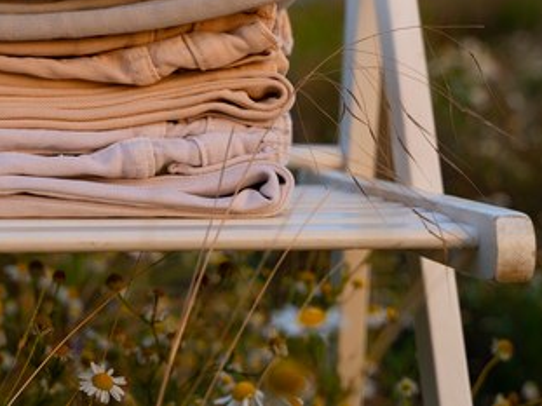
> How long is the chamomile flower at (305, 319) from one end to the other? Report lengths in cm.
Judging from the image, the chamomile flower at (305, 319) is about 3.3 cm long.
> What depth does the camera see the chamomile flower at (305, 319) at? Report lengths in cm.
The image puts the chamomile flower at (305, 319) at a depth of 84.5 cm.
